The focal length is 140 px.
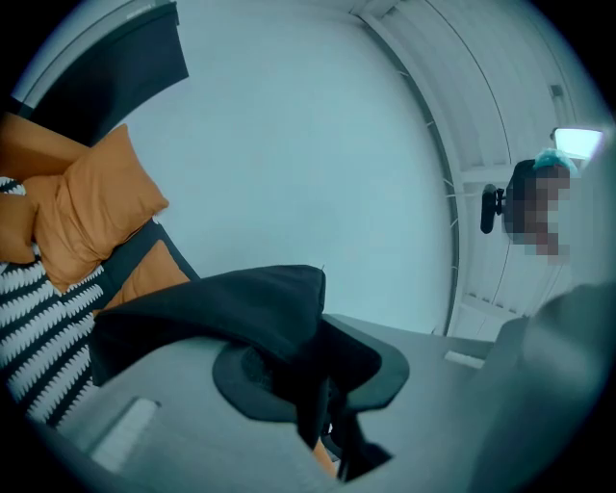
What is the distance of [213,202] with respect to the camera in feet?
1.687

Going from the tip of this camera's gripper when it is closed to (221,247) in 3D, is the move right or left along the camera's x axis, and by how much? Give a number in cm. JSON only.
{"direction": "left", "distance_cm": 36.1}

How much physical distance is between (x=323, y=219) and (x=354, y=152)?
432 mm

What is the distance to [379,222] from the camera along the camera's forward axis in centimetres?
85.4

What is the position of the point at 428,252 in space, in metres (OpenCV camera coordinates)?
(1.203, 0.077, 1.190)

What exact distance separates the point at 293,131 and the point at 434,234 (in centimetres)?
155.2

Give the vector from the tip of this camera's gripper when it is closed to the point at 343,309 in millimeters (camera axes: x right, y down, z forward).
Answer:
(218, 351, 740)

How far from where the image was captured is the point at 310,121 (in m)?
0.596

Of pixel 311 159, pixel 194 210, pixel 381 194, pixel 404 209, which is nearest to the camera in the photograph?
pixel 194 210

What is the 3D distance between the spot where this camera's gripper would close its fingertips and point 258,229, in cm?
54.8

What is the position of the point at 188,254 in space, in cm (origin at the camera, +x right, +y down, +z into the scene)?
(-48.9, 4.0, 50.2)

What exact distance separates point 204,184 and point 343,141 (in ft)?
2.329

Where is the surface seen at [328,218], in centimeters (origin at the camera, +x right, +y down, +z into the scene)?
(10.9, -13.5, 71.5)

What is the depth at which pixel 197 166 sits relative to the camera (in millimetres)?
463

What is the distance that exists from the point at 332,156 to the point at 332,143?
7.2 cm

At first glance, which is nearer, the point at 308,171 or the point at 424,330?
the point at 308,171

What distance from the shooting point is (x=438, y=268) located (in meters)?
1.369

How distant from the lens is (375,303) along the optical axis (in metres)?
0.966

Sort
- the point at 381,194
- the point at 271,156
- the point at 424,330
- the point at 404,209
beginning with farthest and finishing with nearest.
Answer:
the point at 424,330 → the point at 404,209 → the point at 381,194 → the point at 271,156

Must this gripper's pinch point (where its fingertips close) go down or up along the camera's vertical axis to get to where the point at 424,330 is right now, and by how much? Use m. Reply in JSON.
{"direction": "down", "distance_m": 1.221}

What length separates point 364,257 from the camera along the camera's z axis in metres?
0.846

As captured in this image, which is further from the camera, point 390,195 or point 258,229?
point 390,195

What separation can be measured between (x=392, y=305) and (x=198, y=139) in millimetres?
1622

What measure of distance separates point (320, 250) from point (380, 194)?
53.3 cm

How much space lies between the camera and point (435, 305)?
157.8 centimetres

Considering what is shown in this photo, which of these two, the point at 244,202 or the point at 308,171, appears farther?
the point at 308,171

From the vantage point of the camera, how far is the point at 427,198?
1062 mm
